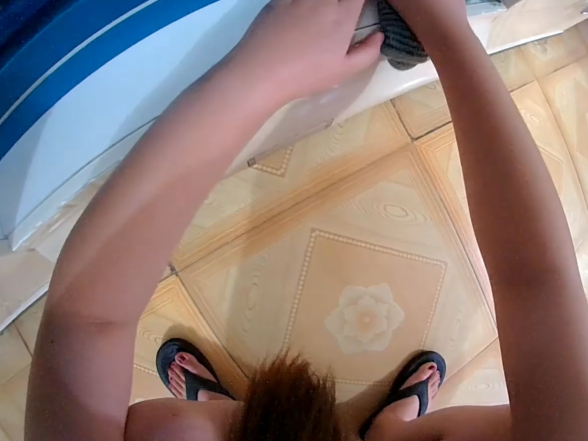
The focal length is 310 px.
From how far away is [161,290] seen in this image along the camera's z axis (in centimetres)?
49.9

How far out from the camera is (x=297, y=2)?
18.6 centimetres

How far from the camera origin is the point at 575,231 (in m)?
0.579

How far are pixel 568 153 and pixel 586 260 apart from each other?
1.035 feet

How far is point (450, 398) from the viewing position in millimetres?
543

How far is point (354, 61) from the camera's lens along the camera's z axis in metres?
0.205

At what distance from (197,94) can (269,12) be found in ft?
0.268

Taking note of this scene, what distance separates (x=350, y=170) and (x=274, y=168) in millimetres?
130

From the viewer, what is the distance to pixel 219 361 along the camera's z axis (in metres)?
0.496

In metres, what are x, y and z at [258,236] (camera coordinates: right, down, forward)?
(-0.059, 0.026, 0.509)

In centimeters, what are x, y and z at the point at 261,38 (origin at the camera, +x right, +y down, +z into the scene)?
(-2.7, -12.4, 18.6)

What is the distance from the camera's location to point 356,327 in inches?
20.97

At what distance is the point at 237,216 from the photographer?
50.0cm

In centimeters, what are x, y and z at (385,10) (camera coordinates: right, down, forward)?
(7.3, -18.4, 21.6)

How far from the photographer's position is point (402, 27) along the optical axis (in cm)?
21.5
